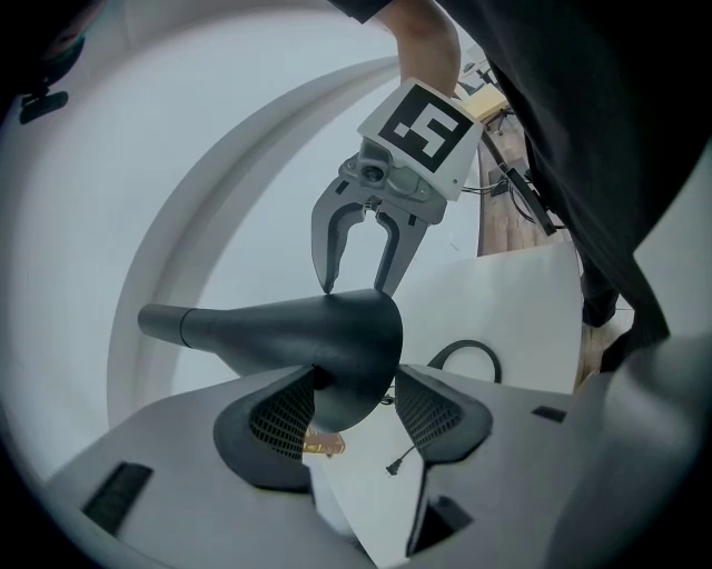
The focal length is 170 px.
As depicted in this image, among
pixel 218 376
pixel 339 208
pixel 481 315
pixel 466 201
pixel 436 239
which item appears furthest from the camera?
pixel 466 201

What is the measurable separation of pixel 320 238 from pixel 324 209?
29 mm

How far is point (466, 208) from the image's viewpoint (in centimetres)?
104.1

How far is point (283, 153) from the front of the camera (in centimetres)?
53.2

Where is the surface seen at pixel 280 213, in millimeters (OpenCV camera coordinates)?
(-261, -244, 525)

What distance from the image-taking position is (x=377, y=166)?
0.115 metres

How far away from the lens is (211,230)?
421 millimetres

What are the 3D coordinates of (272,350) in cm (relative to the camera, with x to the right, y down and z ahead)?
(-6.7, 5.3, 12.1)

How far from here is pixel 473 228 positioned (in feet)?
3.472

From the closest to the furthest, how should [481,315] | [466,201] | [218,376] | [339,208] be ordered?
[339,208] < [481,315] < [218,376] < [466,201]

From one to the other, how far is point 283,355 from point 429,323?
38.4 centimetres

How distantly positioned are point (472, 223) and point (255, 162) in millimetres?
1352

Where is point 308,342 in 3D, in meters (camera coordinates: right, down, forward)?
(-0.036, 0.044, 0.119)

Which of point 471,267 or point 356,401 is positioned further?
point 471,267

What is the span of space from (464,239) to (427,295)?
0.801m

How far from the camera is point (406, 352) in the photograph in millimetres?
435

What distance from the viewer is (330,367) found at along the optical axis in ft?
0.374

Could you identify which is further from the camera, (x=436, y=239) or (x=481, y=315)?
(x=436, y=239)

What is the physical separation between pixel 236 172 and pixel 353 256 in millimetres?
533

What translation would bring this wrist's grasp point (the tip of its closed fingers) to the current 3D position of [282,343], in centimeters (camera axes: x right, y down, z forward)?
(-6.6, -0.7, 1.1)

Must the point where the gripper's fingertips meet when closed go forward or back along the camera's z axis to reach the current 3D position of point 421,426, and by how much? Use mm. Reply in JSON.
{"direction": "back", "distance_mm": 30}

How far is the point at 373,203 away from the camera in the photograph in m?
0.153

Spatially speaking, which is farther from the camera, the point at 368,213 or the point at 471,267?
the point at 368,213

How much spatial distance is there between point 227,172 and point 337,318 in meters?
0.675

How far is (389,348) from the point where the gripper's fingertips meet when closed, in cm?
1.9

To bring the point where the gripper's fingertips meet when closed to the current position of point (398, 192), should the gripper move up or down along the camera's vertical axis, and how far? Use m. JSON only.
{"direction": "up", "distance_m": 0.133}

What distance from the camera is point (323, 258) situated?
16.6 centimetres
